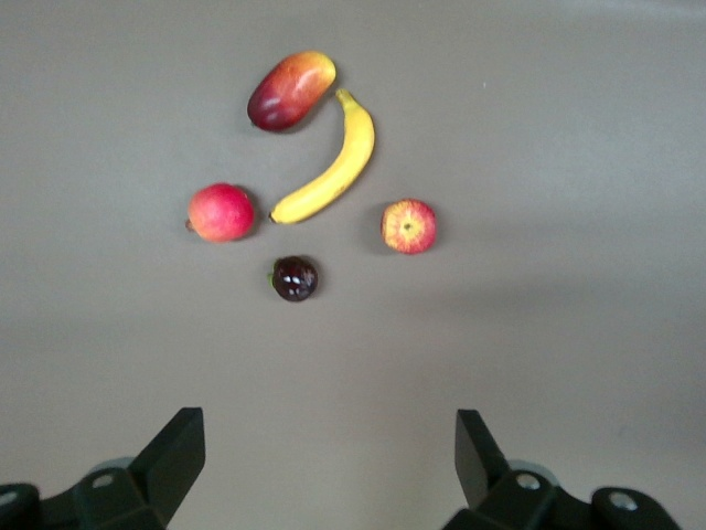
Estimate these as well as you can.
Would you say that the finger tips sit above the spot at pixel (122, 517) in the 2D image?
yes

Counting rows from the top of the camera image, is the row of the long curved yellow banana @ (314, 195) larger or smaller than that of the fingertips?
smaller

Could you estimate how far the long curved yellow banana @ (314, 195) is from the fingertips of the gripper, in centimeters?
41.2 centimeters

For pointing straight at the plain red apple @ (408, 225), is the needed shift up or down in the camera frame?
up

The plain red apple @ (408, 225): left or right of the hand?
right

